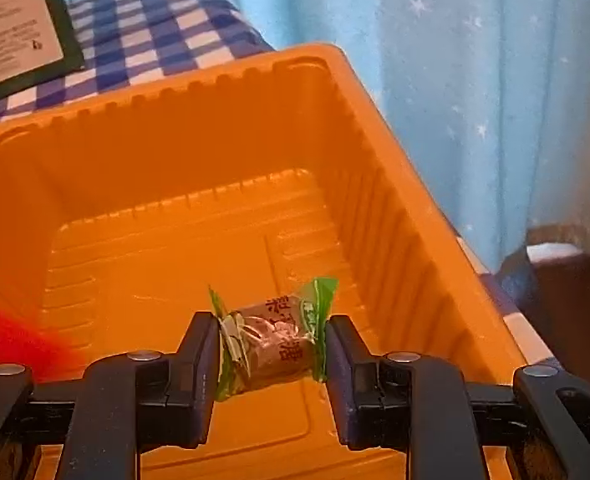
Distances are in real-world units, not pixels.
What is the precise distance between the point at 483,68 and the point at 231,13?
448 mm

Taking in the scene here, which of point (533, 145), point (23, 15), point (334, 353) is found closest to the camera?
point (334, 353)

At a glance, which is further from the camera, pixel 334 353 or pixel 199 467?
pixel 199 467

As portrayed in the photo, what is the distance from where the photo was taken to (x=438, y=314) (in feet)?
0.66

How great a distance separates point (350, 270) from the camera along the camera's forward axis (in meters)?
0.30

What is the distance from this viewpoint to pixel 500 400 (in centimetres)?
9.0

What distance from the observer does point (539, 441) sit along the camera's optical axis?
0.251 ft

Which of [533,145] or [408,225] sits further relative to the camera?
[533,145]

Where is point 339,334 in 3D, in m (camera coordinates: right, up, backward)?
(0.009, -0.019, -0.124)

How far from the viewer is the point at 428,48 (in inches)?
33.64

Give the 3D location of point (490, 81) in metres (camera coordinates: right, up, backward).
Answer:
(0.289, 0.228, -0.870)

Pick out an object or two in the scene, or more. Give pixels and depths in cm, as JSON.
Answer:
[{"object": "green candy", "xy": [273, 342], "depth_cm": 14.1}]

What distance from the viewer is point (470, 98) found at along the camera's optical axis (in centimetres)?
88.9

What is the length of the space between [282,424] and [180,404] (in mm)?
159

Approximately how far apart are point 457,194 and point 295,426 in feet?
2.73

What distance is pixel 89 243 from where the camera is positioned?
0.34 meters

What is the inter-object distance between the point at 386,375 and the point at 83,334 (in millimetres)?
226

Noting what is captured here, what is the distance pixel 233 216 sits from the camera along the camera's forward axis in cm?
34.3
